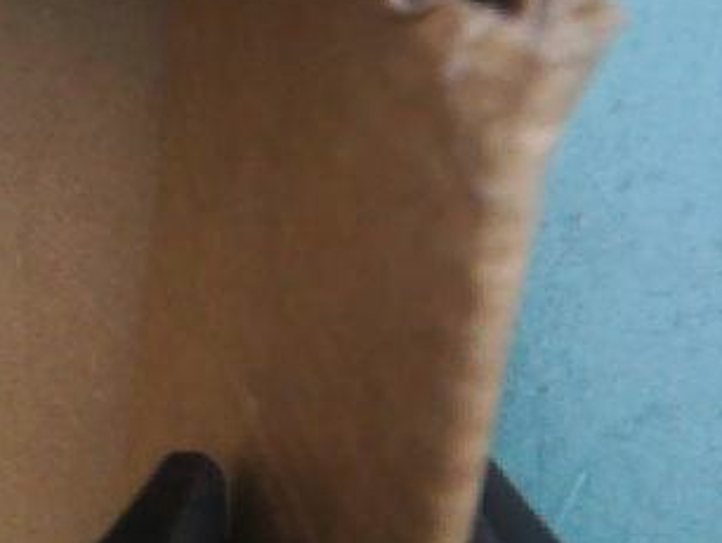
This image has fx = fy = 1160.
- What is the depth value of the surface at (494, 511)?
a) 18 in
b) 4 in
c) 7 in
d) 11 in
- b
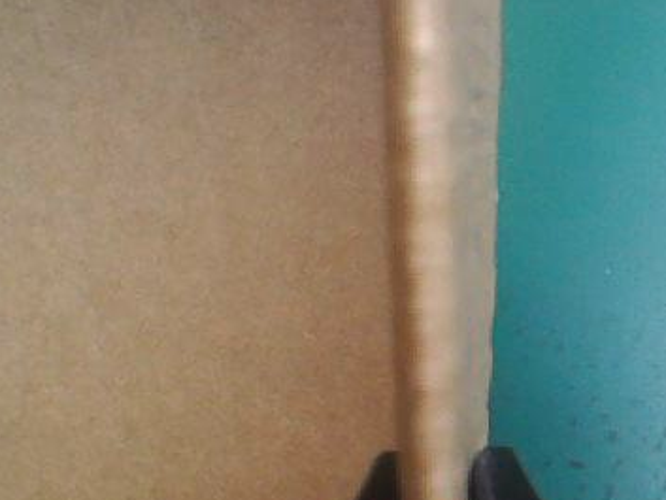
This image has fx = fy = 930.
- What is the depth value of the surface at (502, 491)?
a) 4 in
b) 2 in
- a
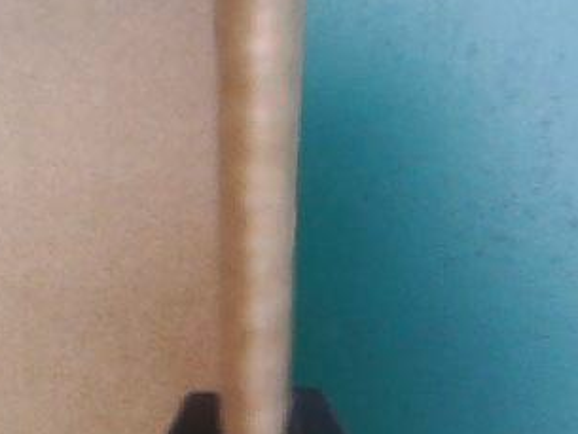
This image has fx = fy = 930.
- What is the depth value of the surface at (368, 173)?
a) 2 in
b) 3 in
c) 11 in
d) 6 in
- c
